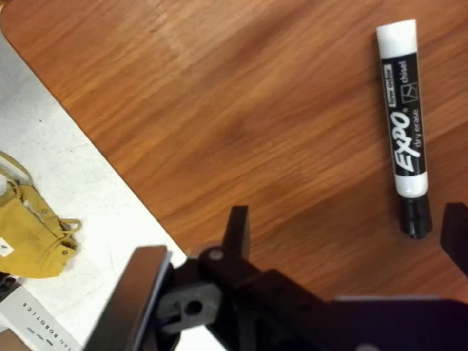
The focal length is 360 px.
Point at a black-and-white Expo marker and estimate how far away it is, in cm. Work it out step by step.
Location: (404, 117)
Endpoints: (395, 22), (413, 238)
Apparent span = √((413 - 395)² + (238 - 22)²) = 217 px
Physical span ≈ 12.3 cm
Depth = focal length × physical span / apparent span = 360 × 12.3 / 217 = 20.4 cm
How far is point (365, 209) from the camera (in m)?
0.23
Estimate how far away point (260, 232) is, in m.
0.23
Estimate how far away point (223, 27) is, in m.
0.19
